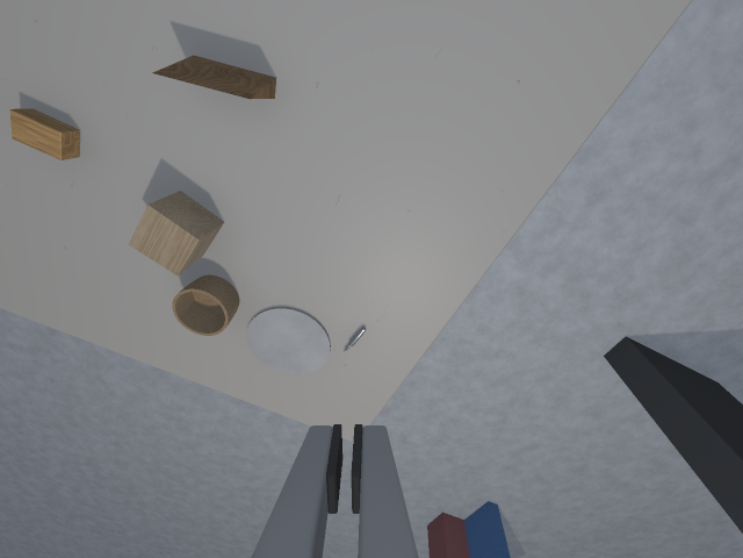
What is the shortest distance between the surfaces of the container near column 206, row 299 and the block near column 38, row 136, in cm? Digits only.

15.3

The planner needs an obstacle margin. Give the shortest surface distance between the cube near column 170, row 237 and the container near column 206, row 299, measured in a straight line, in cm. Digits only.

2.3

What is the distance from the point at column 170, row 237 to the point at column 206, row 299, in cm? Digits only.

10.6

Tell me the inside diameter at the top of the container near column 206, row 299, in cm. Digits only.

5.4

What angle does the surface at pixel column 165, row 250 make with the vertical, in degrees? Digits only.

90

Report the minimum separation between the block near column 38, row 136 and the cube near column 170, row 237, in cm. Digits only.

9.1

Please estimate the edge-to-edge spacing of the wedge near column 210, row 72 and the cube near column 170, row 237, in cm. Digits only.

10.4

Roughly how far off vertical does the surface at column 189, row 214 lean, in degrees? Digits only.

0

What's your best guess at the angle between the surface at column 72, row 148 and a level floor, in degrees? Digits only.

90

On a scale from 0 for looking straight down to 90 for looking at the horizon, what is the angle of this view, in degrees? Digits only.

29

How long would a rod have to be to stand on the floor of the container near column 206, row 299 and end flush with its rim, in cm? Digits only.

3.2

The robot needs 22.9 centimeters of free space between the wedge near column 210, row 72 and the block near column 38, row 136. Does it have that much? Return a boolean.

false

